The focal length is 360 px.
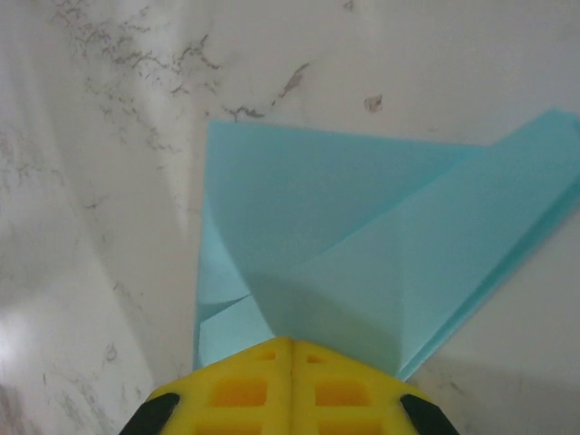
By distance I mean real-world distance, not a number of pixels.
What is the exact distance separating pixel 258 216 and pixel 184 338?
0.203 ft

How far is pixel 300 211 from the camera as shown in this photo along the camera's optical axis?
0.088 m

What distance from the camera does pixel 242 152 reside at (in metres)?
0.100

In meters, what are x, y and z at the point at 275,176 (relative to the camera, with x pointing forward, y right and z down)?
(0.092, -0.004, -0.011)

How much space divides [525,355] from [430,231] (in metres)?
0.027

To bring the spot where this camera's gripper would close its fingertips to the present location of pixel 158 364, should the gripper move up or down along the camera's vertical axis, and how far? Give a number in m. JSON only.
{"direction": "down", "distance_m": 0.022}

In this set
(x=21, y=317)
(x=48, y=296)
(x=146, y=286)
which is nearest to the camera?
(x=146, y=286)

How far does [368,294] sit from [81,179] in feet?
0.504

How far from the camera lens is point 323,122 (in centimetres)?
8.3

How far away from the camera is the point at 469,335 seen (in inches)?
2.67

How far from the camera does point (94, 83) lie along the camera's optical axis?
0.152m

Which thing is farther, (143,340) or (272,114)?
(143,340)

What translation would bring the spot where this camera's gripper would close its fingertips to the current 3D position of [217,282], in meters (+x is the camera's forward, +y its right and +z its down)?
(0.019, -0.023, -0.017)

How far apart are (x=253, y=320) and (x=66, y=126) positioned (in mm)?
144

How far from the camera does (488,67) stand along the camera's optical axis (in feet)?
0.201

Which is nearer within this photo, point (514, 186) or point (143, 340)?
point (514, 186)

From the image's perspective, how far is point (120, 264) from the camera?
0.153 m

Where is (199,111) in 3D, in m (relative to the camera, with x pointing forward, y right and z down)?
(0.110, -0.028, -0.034)

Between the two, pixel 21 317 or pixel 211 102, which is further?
pixel 21 317

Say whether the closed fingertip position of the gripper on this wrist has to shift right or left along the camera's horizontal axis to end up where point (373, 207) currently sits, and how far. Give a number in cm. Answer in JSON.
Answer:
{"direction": "right", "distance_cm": 1.7}

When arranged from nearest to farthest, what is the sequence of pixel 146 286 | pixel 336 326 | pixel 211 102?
1. pixel 336 326
2. pixel 211 102
3. pixel 146 286

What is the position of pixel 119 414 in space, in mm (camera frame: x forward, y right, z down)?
(171, -83, 94)

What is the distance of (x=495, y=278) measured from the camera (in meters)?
0.064

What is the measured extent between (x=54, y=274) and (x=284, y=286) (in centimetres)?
17.7

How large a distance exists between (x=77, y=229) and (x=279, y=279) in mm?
135

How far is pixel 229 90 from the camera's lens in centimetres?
10.1

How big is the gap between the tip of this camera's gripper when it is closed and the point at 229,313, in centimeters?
2.6
